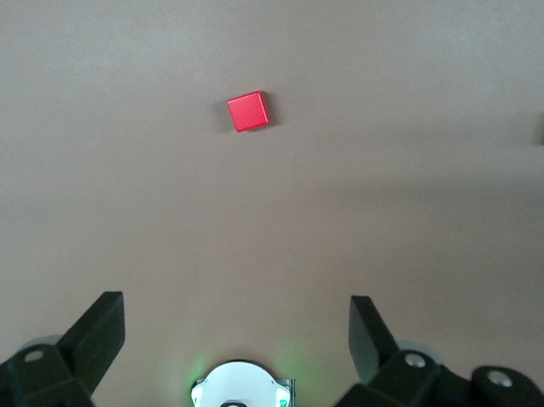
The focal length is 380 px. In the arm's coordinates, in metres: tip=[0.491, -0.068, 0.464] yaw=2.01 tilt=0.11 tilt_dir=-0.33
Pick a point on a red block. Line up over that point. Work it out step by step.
Red block: at (248, 110)
Spot straight below the gripper: (277, 163)
Error right in the picture ≈ -0.039 m
Error up in the picture ≈ 0.087 m
Picture right, in the arm's axes = (cos(yaw), sin(yaw)) = (cos(2.01), sin(2.01)) = (-0.425, 0.905)
Picture up, in the arm's axes = (-sin(yaw), cos(yaw)) = (-0.905, -0.425)
Move = error right * picture right + error up * picture up = -0.039 * (-0.425, 0.905) + 0.087 * (-0.905, -0.425) = (-0.062, -0.072) m
Target = tip + move = (0.491, -0.068) + (-0.062, -0.072) = (0.429, -0.140) m
Length of the move = sqrt((-0.062)^2 + (-0.072)^2) = 0.095 m
Lined up already (within 0.02 m)? 0.095 >= 0.02, so no
